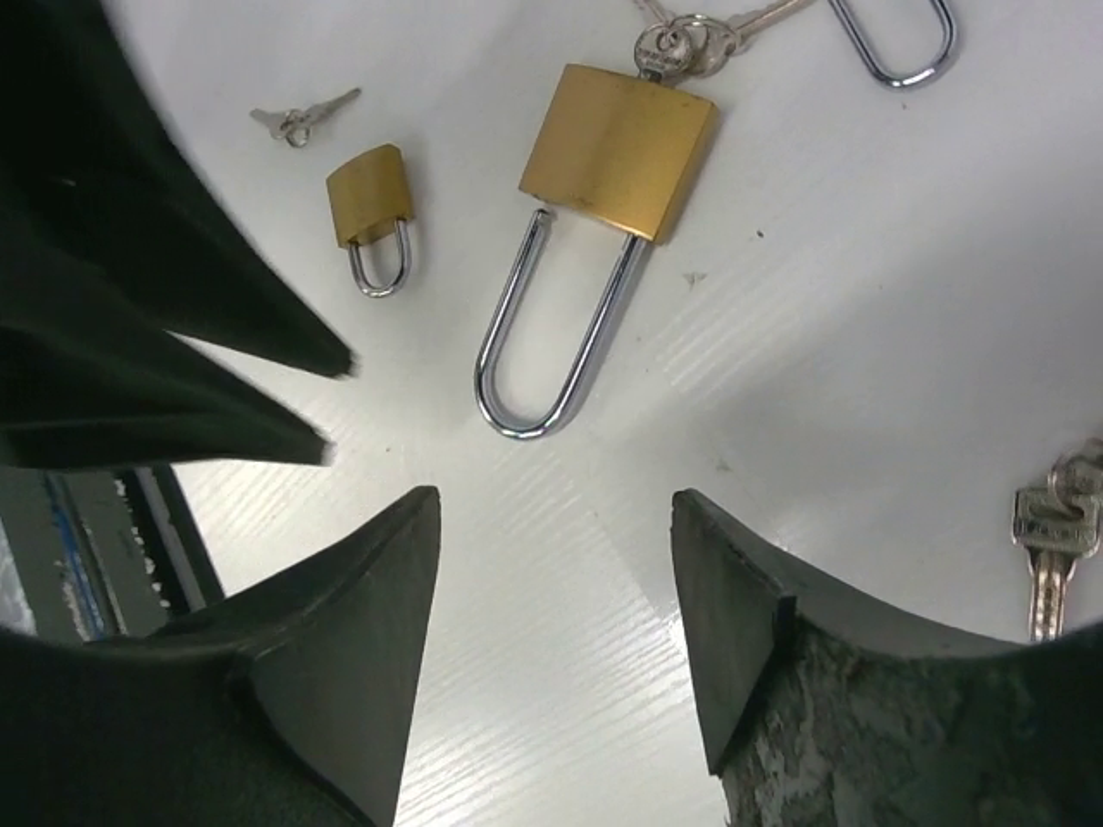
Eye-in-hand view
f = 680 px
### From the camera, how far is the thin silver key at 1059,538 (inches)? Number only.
6.6

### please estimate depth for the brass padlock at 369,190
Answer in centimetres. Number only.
27.1

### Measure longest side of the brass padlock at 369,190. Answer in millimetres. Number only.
58

